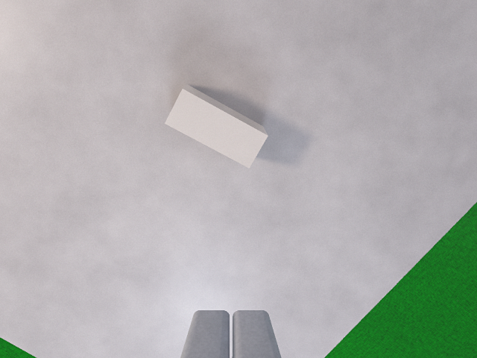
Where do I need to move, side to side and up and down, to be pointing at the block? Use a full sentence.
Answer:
The in-plane displacement between the gripper axis and the block amounts to 0.011 m left and 0.007 m up.
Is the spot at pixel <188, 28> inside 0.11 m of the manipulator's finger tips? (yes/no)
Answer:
no
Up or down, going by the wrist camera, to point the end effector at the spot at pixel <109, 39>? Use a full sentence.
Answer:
To point right at the spot at pixel <109, 39>, the image-frame shift for the gripper is up.
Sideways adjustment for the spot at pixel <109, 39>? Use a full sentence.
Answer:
Lining my fingers up with the spot at pixel <109, 39> takes a sideways move of 0.095 m left.
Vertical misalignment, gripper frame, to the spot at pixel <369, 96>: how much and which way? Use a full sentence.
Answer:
In the end effector frame, the vertical misalignment between the approach axis and the spot at pixel <369, 96> is 0.023 m up.
